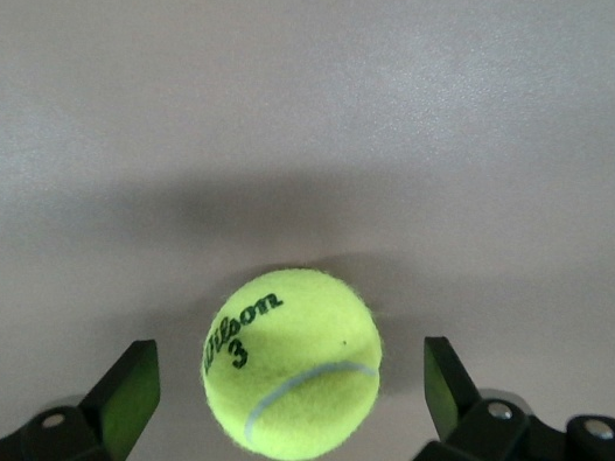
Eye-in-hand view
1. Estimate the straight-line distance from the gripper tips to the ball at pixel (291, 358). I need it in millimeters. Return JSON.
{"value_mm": 11}
